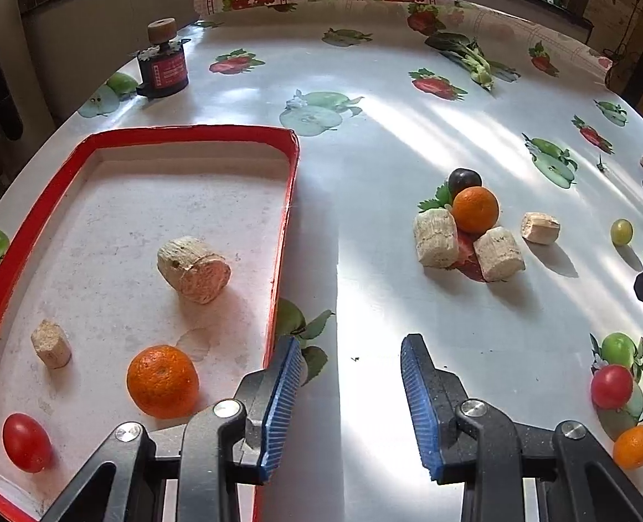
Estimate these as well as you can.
Question: Do you think pixel (440, 94) or pixel (475, 505) is closer to the camera?
Answer: Pixel (475, 505).

Question: Which object lies further away from the lens, pixel (380, 212) or pixel (381, 406)?
Answer: Pixel (380, 212).

Question: What distance is pixel (617, 205) from the camera at, in cm?
Answer: 28.1cm.

Question: Pixel (499, 132) and pixel (88, 154): which one is nearer to the camera?
Answer: Pixel (88, 154).

